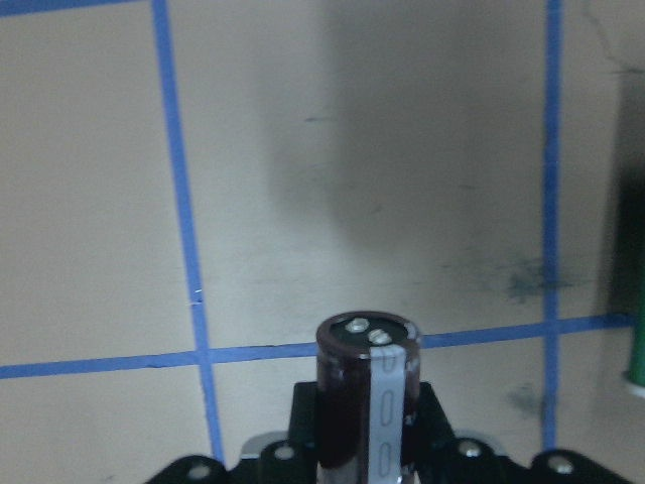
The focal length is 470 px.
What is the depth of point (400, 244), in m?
0.308
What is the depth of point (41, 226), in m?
0.311
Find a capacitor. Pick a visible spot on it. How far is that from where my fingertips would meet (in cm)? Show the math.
Where the fingertips would meet: pixel (361, 411), depth ~ 16.0 cm
Capacitor: pixel (368, 348), depth ~ 11.8 cm
Forward = object depth - fingertip depth = 11.8 - 16.0 = -4.2 cm
Right of the fingertips ~ -0.1 cm
Down from the fingertips ~ -3.1 cm
Distance = sqrt(forward**2 + right**2 + down**2) = sqrt((-4.2)**2 + (-0.1)**2 + (-3.1)**2) = 5.2 cm
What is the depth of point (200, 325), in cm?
32.1
